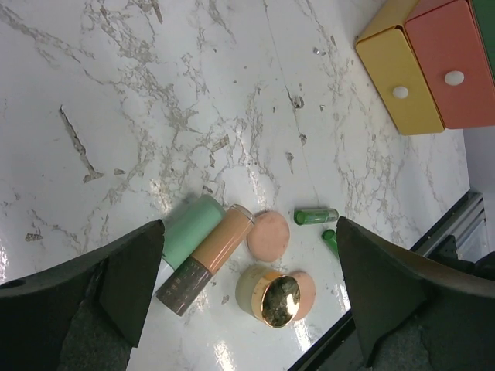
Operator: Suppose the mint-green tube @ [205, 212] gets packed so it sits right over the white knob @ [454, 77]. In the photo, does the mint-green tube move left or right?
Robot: right
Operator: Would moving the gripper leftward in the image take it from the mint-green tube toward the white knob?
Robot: no
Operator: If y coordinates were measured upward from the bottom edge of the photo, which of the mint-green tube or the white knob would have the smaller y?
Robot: the mint-green tube
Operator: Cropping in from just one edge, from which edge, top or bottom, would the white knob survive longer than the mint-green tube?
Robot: bottom
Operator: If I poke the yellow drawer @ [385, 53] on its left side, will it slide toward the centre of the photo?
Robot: no
